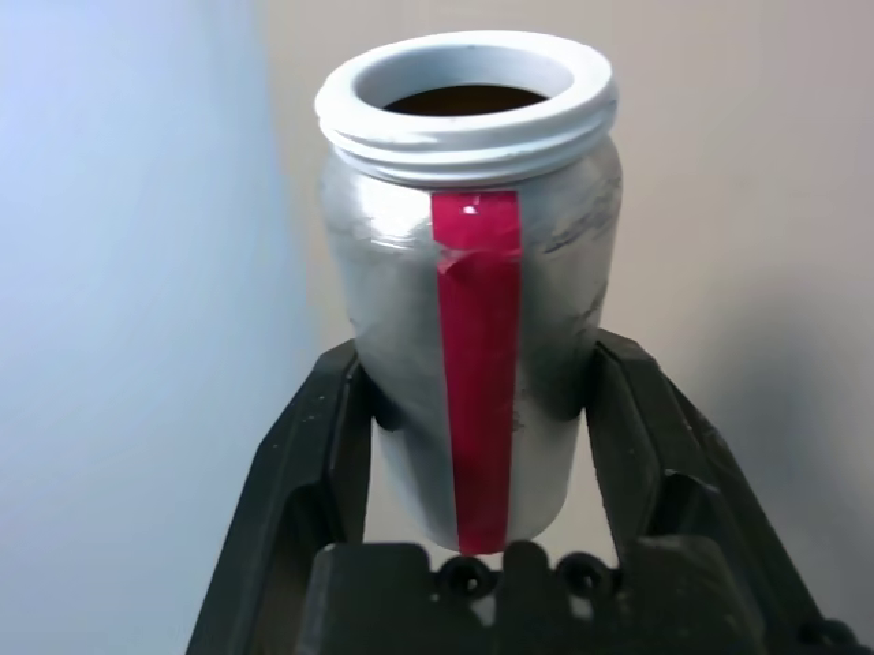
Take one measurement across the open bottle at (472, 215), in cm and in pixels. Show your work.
Physical size: about 10.4 cm
Edge pixels: (461, 33), (494, 550)
Size in pixels = sqrt((494 - 461)^2 + (550 - 33)^2) = 518 px
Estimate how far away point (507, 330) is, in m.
0.083
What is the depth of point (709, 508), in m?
0.074
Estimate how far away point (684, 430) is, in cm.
8.4
